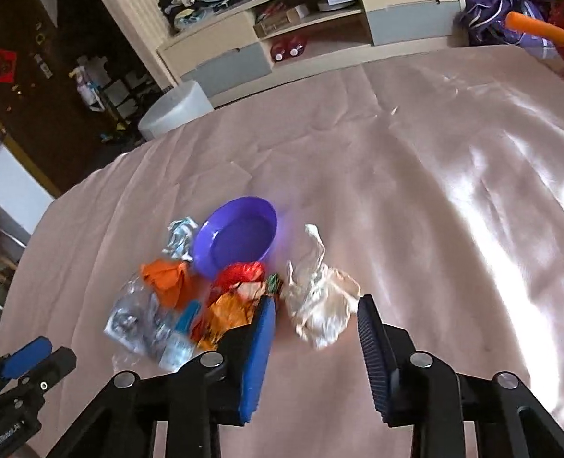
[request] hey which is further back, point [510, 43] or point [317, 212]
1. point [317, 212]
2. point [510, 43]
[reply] 2
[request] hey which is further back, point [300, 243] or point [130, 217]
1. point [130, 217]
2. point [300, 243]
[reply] 1
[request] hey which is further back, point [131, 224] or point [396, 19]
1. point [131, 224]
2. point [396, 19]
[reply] 2
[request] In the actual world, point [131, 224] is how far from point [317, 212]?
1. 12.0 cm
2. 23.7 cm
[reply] 2
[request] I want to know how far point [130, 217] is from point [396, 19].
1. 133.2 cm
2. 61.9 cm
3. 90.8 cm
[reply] 1
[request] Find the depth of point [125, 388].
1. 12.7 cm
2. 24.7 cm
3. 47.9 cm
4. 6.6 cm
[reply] 4
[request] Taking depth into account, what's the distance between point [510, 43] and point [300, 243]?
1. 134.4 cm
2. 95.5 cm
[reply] 1
